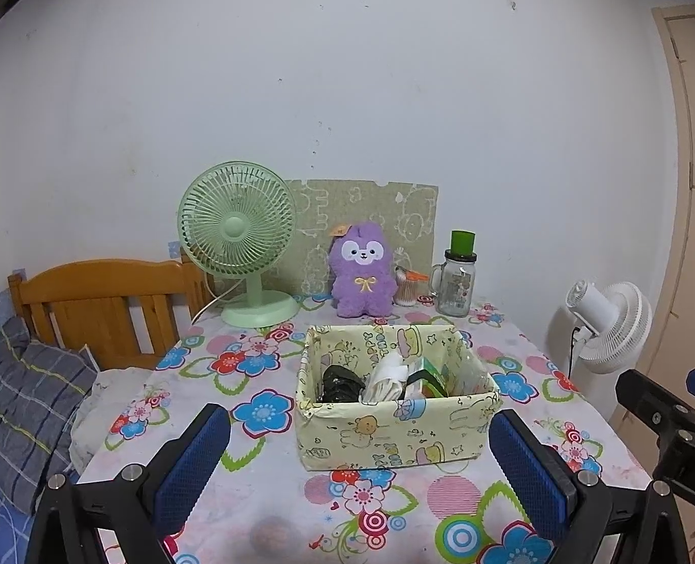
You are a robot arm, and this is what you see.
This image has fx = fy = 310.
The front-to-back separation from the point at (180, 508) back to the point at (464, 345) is 0.29 m.
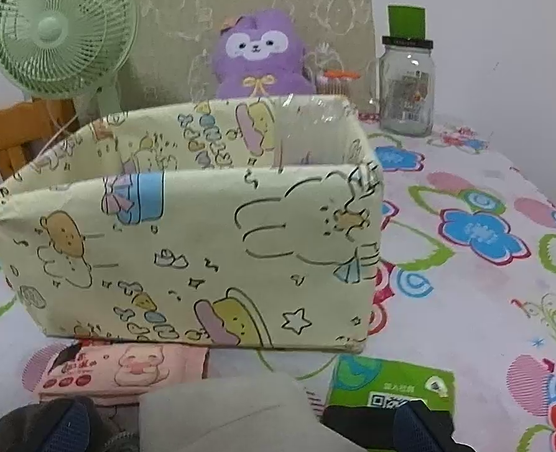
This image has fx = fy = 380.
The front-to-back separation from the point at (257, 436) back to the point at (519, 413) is 0.04 m.
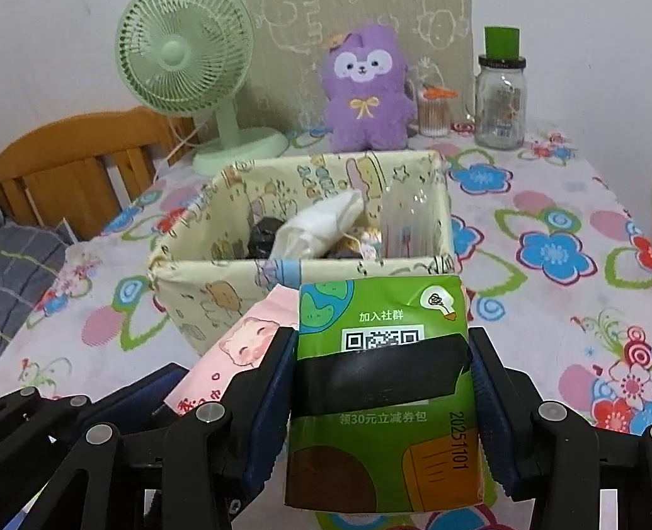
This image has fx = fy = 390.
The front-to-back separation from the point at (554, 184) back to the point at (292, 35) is 0.18 m.
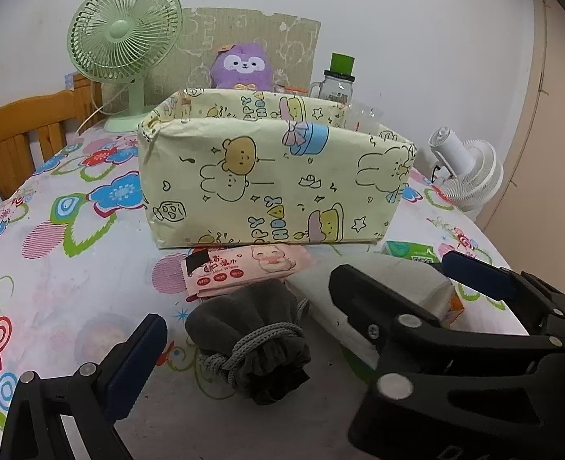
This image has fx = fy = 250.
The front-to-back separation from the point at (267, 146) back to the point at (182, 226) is 0.02 m.
